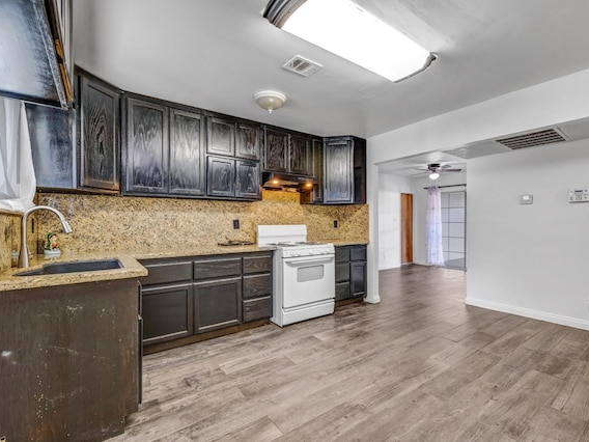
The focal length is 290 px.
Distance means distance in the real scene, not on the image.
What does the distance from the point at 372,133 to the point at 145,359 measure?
146 inches

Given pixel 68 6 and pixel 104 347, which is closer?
pixel 68 6

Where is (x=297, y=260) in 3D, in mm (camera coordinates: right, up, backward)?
(41, -469, -3372)

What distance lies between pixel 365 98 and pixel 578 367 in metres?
2.99

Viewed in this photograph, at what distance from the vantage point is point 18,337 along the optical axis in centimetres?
142

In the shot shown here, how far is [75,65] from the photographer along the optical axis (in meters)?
2.34

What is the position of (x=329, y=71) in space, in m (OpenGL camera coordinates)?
(0.29, 1.22, -2.33)

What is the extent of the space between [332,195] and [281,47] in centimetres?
244

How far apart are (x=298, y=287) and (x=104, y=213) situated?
2161mm

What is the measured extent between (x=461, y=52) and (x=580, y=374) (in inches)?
105

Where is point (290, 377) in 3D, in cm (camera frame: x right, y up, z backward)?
(-2, -122, -224)

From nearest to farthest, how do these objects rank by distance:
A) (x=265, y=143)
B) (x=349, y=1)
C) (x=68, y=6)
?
(x=68, y=6)
(x=349, y=1)
(x=265, y=143)

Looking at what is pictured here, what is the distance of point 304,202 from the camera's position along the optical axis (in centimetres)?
435

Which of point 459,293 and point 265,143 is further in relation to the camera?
point 459,293

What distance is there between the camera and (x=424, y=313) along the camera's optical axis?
3.67 metres

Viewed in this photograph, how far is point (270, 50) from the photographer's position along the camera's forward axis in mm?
2071

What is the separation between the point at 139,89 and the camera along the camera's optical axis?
278cm

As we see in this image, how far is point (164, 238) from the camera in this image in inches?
129

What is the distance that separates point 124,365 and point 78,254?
4.61ft

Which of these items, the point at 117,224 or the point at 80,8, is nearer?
the point at 80,8

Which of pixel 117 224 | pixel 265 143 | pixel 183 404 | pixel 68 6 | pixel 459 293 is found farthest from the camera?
pixel 459 293

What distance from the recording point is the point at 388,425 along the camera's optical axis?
5.51ft

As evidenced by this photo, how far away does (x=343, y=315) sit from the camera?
12.0 ft
